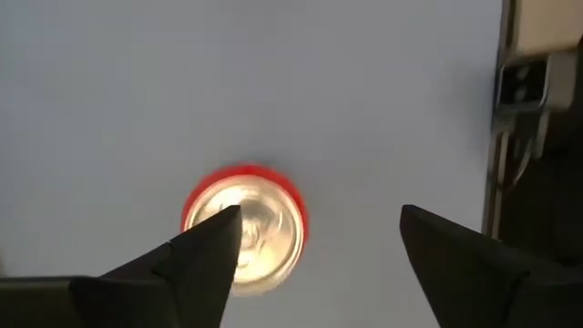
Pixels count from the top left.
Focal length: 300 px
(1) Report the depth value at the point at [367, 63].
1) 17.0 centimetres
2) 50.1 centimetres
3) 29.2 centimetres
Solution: 3)
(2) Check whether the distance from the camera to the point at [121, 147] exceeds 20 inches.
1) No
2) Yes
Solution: 1)
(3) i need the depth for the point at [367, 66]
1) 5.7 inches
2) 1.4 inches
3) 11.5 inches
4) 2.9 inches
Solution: 3)
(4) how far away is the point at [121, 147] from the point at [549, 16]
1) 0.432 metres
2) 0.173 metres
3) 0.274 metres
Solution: 1)
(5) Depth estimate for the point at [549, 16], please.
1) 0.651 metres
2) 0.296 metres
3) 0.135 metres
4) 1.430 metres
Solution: 2)
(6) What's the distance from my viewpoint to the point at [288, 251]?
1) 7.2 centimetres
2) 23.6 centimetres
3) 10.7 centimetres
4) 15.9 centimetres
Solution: 4)
